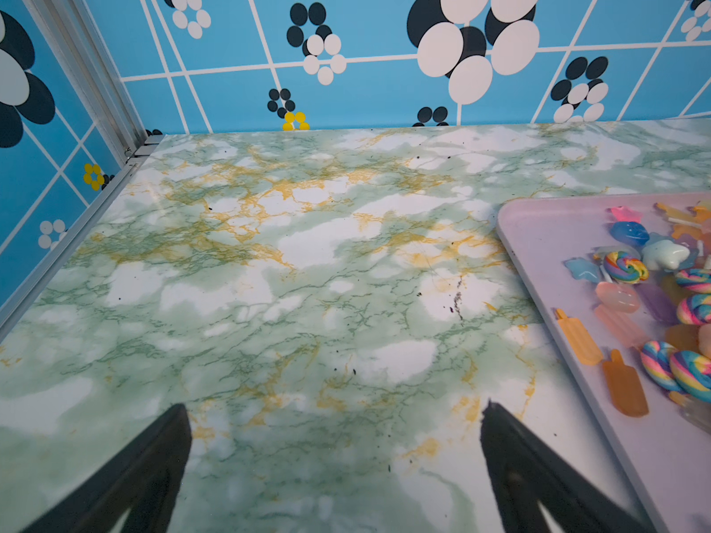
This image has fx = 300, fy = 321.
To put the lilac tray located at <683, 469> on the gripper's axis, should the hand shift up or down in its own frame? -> Down.
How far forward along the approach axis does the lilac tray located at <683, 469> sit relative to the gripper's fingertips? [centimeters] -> 2.3 cm.
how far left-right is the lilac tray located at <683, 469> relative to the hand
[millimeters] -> 175 mm to the right.
